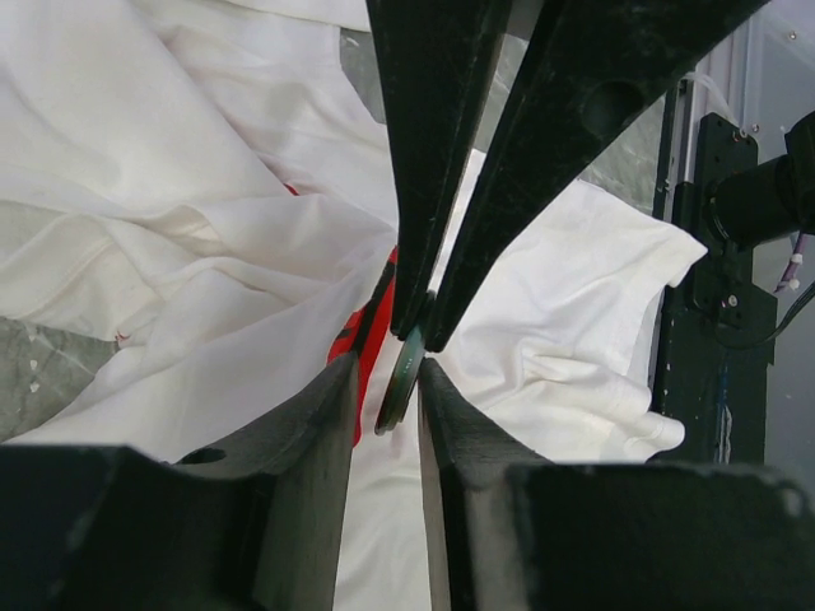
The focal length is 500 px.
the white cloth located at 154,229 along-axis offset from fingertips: 9 cm.
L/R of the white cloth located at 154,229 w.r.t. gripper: Left.
